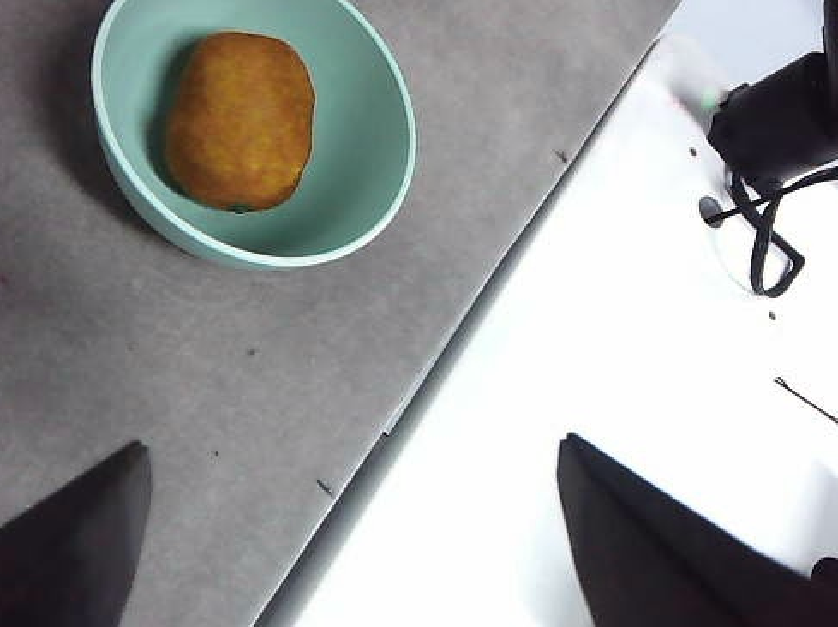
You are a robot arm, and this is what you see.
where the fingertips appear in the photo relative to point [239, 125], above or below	Below
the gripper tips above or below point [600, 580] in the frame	Above
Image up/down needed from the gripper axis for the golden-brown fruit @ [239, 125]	Up
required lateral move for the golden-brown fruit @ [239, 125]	Left
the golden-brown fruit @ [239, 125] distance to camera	11.0 inches
